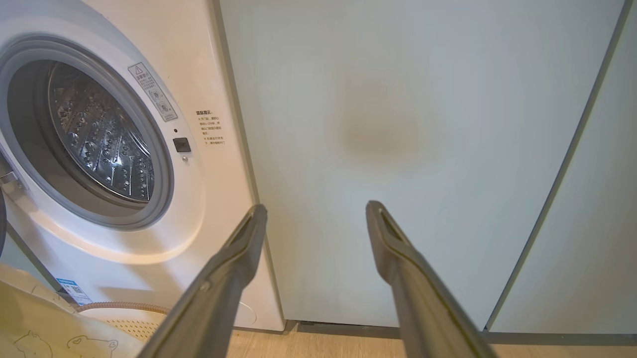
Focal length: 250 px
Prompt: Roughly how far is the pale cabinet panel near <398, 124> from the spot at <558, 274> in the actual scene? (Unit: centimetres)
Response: Just about 38.5cm.

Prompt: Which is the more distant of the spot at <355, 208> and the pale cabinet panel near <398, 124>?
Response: The spot at <355, 208> lies farther out.

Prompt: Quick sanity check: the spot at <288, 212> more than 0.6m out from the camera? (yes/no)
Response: no

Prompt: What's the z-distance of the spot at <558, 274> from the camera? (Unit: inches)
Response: About 15.1in from the camera.

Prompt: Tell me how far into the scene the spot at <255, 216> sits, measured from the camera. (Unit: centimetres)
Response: The camera is 10.0cm from the spot at <255, 216>.

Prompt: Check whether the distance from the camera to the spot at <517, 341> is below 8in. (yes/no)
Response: no

